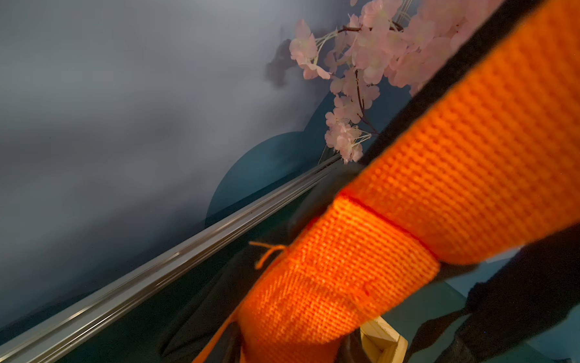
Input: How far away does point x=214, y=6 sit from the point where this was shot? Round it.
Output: 20 cm
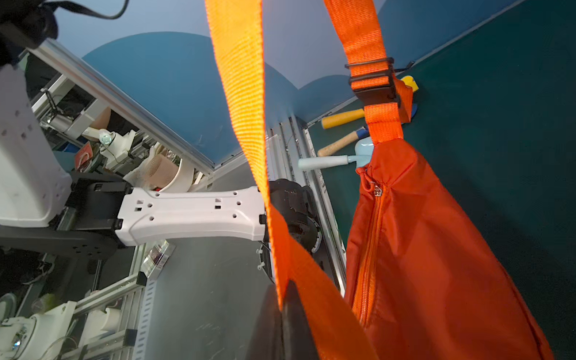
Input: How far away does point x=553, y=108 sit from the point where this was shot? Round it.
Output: 38 cm
